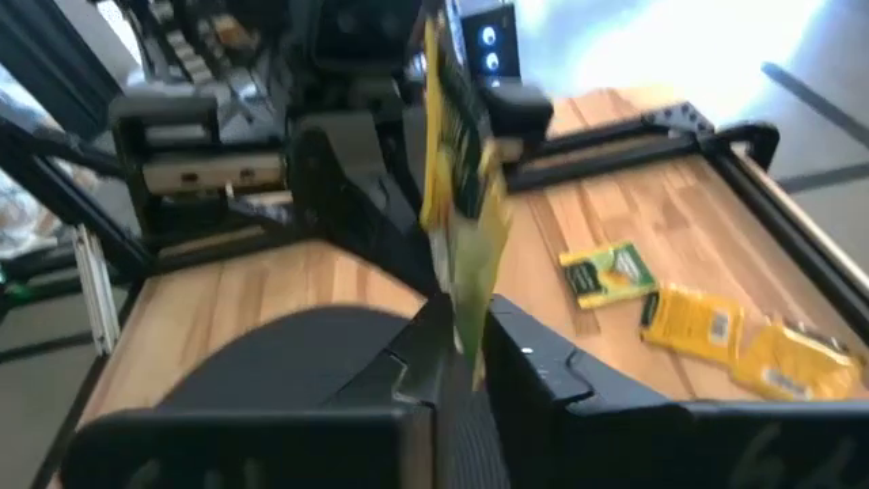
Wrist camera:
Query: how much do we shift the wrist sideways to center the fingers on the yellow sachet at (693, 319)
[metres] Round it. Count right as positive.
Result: 0.21
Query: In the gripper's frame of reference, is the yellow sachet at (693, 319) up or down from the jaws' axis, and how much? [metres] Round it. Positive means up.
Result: -0.14
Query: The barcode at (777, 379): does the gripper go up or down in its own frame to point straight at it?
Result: down
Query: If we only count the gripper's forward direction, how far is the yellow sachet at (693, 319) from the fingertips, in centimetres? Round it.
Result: 23
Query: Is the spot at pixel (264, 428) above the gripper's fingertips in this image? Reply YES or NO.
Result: NO
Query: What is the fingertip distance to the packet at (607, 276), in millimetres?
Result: 358
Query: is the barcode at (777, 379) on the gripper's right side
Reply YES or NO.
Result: YES
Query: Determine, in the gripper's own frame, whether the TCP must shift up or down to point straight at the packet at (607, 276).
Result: down
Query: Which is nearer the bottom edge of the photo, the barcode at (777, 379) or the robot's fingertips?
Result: the barcode at (777, 379)
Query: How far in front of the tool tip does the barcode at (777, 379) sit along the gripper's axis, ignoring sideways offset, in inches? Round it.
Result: 7
